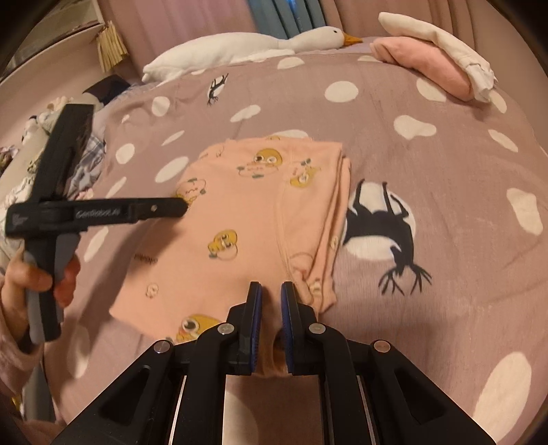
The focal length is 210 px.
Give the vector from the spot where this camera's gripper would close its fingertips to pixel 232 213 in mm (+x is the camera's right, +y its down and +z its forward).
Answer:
(-33, -54, 36)

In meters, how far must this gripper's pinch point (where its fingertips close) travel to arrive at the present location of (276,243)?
0.032

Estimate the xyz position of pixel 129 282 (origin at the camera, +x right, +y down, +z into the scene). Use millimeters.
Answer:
(-123, 40, 147)

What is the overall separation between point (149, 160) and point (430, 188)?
0.522 m

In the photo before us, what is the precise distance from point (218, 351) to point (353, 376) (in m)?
0.046

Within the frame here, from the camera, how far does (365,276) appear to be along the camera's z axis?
12.7 centimetres

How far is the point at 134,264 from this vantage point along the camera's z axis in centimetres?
15.6

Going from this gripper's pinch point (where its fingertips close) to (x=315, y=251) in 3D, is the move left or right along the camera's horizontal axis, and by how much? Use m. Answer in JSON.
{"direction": "right", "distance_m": 0.025}

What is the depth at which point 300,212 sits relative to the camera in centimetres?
14.3

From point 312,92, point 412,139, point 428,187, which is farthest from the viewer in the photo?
point 312,92

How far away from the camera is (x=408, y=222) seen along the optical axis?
14.1 cm

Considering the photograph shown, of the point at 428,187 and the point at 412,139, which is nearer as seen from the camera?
the point at 428,187

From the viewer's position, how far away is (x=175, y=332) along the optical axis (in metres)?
0.114

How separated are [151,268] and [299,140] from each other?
191 mm

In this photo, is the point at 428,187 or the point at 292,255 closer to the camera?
the point at 292,255

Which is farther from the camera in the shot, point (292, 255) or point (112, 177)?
point (112, 177)

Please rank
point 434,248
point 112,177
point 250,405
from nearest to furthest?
point 250,405
point 434,248
point 112,177

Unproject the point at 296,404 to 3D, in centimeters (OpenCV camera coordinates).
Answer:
(1.3, 9.6, 9.1)

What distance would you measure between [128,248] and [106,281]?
0.053m

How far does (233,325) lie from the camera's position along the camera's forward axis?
8.1 cm

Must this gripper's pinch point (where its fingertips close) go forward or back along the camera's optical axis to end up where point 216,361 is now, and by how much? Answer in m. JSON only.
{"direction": "back", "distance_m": 0.070}

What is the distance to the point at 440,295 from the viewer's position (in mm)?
101

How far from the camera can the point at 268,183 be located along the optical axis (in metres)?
0.181

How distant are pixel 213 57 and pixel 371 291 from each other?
770mm

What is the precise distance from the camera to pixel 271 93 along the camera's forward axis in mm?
384

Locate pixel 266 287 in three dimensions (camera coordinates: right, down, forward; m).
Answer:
(-0.004, 0.030, 0.119)

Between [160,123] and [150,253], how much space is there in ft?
1.759
